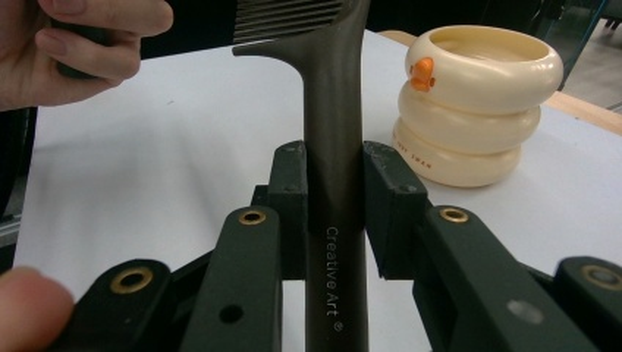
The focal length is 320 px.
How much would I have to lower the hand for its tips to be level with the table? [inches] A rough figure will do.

4

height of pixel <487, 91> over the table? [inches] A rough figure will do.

3

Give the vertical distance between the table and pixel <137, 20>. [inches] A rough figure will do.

5

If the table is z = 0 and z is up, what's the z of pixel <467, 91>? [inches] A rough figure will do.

3

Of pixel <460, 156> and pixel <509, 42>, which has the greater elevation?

pixel <509, 42>

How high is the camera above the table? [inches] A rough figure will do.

7

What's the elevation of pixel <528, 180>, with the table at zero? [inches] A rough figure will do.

0

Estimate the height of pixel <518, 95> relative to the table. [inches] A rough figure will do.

3

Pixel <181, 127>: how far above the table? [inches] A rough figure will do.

0

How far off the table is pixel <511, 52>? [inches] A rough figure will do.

3

